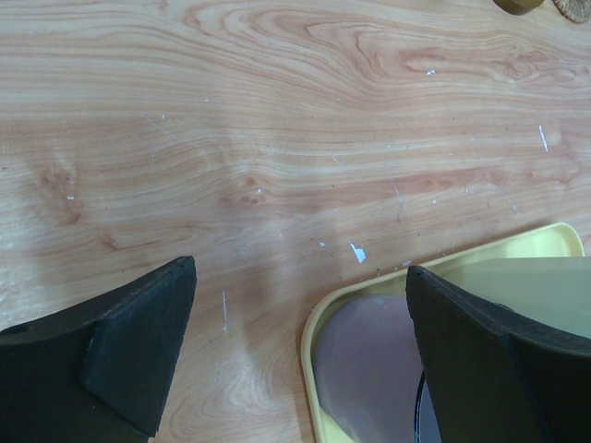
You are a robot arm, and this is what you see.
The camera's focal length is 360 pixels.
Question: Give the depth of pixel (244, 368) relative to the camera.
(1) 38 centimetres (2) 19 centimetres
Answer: 2

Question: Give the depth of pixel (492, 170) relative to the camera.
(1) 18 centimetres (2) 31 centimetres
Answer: 2

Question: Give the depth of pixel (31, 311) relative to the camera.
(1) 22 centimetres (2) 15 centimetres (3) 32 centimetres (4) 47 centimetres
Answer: 2

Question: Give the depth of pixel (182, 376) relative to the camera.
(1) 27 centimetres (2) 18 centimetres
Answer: 2

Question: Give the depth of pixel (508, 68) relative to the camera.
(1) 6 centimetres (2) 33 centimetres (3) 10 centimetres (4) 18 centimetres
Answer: 2

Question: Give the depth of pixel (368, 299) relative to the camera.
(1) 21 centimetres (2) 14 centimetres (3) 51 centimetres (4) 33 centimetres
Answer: 1

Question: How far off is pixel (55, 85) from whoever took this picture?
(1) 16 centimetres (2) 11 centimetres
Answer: 1

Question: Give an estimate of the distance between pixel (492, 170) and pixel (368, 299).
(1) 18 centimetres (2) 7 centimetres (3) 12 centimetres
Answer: 1

